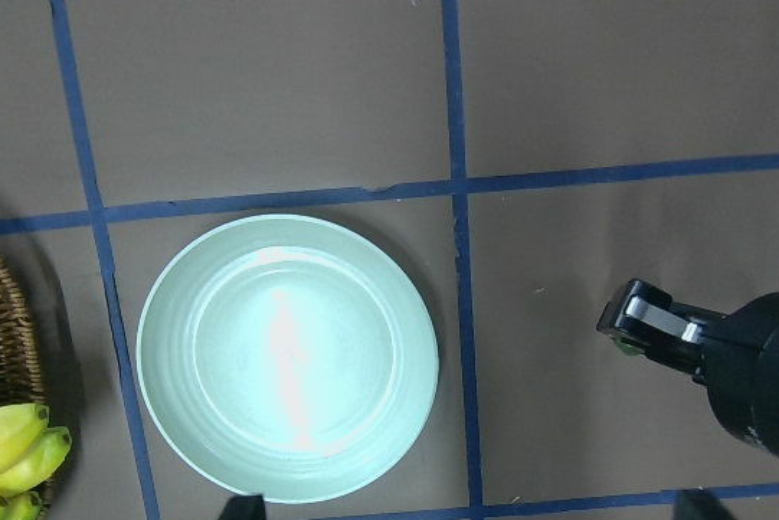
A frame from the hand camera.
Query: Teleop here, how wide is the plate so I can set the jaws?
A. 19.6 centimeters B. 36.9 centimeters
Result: A
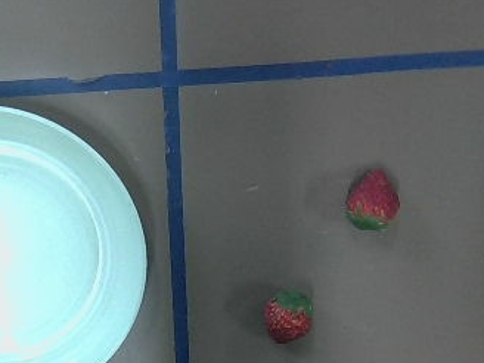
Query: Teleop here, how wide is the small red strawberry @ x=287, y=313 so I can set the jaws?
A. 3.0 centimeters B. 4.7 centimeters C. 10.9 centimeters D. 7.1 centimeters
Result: A
